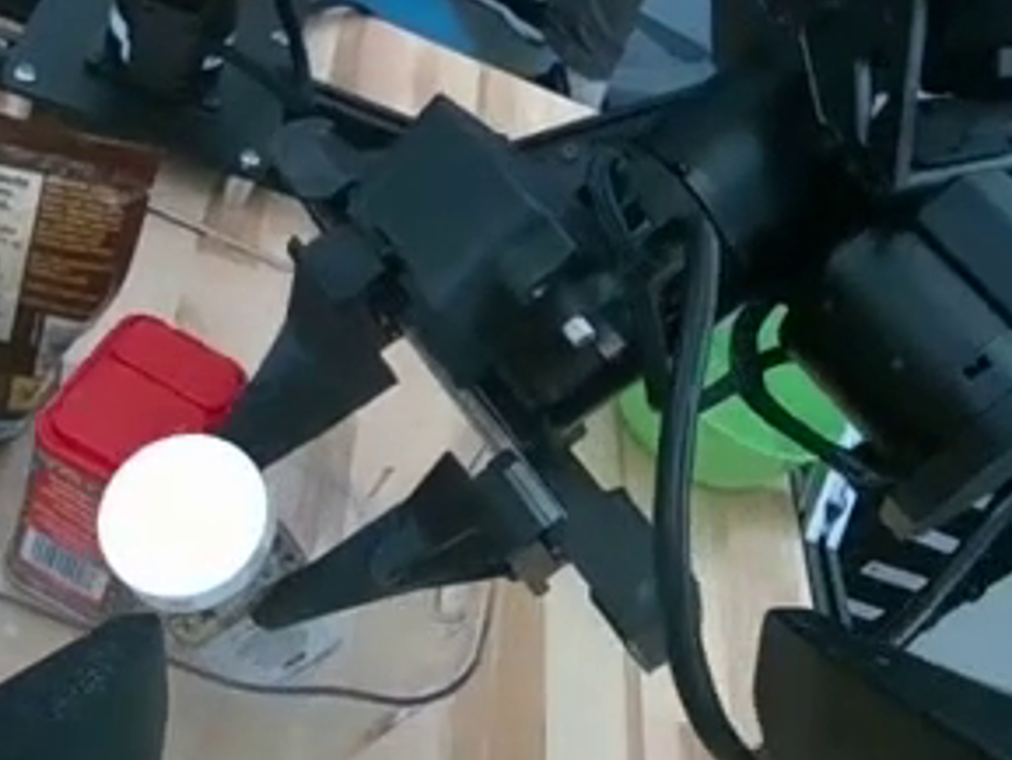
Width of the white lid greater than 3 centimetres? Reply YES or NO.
YES
